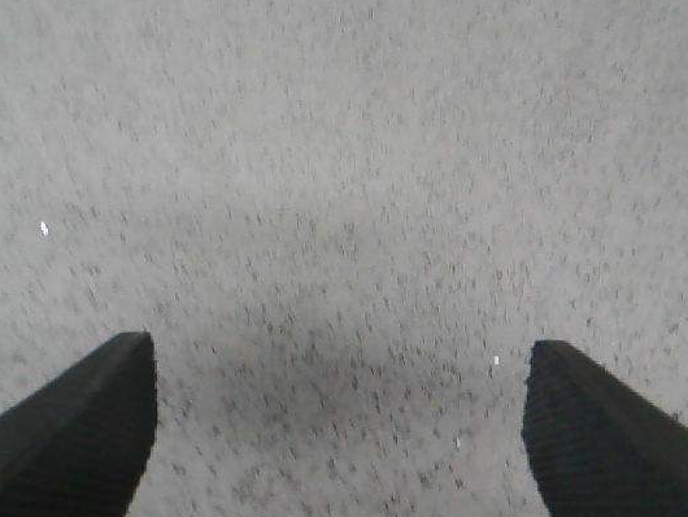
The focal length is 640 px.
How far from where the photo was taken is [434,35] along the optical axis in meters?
0.39

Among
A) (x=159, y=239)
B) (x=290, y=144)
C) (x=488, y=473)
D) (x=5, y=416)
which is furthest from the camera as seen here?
(x=290, y=144)

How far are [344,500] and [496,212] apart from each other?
0.16 meters

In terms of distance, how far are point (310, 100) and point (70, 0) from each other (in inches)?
7.04

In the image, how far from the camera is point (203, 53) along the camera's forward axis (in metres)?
0.38

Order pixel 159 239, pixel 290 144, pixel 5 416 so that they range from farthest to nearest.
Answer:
pixel 290 144 → pixel 159 239 → pixel 5 416

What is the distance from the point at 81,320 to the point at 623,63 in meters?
0.33

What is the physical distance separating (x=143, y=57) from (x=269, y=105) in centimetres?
8.7

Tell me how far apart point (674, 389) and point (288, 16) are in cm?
29.7

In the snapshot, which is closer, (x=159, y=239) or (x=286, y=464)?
(x=286, y=464)

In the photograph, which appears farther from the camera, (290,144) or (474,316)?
(290,144)

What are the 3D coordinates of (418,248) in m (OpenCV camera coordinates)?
(0.037, -0.005, 0.319)

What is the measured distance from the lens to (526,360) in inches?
11.49

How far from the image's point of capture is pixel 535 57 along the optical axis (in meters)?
0.38

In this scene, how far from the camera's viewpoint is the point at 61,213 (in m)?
0.33

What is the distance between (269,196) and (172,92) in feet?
0.31

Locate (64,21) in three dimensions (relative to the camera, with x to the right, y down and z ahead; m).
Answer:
(-0.176, -0.149, 0.399)

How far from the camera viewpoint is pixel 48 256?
322 mm

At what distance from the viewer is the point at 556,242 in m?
0.32

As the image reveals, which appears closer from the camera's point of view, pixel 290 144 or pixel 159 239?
pixel 159 239

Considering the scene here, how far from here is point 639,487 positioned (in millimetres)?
81

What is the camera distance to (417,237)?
32.3 centimetres

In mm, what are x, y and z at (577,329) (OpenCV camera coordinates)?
(107, 32, 298)
